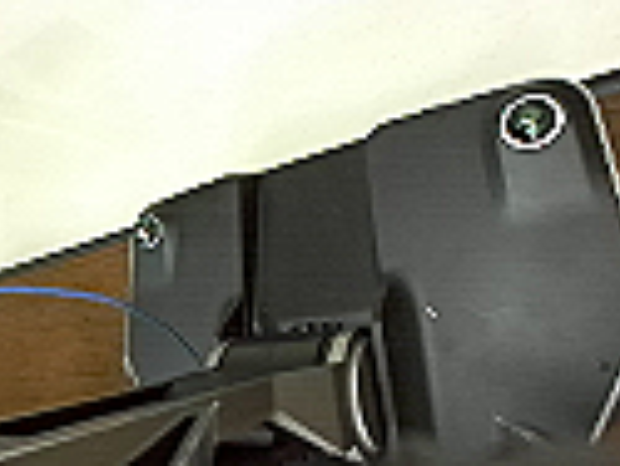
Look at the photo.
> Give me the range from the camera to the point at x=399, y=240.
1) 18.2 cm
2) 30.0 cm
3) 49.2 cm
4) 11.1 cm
3
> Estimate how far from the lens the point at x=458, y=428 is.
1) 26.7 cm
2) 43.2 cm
2
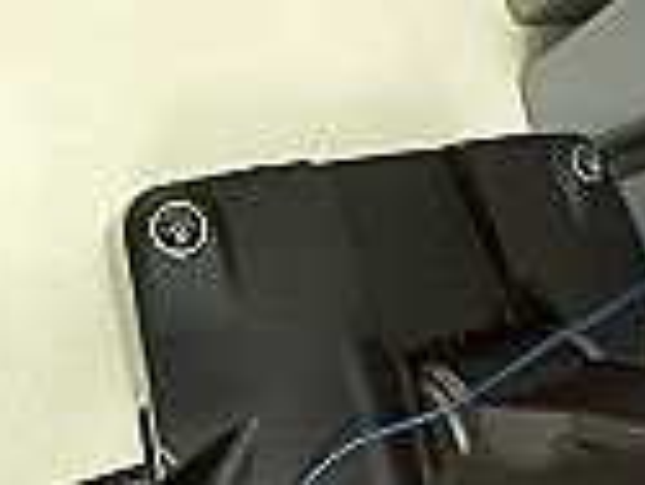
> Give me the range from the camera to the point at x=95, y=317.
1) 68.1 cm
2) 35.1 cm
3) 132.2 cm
1
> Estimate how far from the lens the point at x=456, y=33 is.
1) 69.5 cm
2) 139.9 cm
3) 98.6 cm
3
